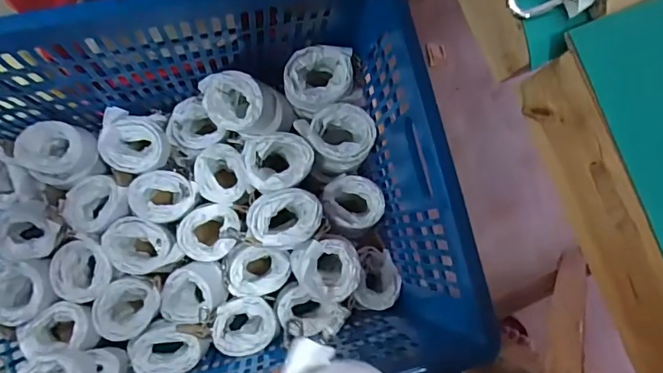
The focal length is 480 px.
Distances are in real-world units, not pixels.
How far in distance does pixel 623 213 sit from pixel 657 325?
0.210ft

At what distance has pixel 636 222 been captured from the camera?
24.0 centimetres

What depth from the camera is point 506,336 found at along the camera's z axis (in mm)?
800

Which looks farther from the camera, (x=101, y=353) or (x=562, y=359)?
(x=101, y=353)

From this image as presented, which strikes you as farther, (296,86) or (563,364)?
(296,86)

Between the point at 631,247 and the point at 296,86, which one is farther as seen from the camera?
the point at 296,86

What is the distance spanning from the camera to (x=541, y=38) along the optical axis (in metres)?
0.240

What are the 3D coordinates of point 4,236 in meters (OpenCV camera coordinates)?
(-0.523, 0.080, 0.762)

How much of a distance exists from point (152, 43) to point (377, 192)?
15.47 inches

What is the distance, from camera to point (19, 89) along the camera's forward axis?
0.624 m

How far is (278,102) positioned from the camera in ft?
2.483

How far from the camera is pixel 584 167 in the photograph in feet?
0.862

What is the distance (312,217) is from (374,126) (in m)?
0.170

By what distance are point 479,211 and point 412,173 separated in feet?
1.276

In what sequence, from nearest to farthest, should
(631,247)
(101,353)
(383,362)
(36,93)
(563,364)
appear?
(631,247), (563,364), (383,362), (36,93), (101,353)

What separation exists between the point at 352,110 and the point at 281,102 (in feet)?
0.383

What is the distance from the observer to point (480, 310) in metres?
0.524

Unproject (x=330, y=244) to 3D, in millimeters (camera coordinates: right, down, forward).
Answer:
(-2, 88, 729)

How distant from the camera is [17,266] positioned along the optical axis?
740 millimetres

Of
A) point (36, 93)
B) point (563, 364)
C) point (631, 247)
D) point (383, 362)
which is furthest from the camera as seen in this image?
point (36, 93)

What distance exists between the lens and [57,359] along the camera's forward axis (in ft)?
2.253

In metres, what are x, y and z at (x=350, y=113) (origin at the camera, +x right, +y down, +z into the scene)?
(0.029, -0.114, 0.738)

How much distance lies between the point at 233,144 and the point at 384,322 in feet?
1.283
